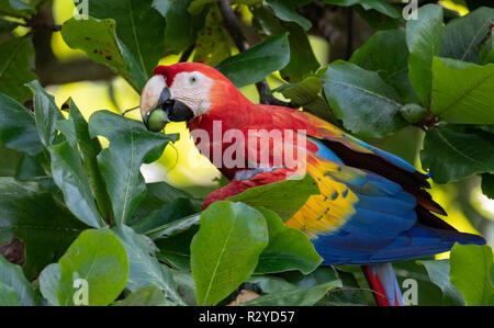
Let's figure out how wide the scarlet macaw @ <341, 171> is. 0.5 feet
Please report the distance between the lens and the scarlet macaw @ <341, 171>. 4.5 feet
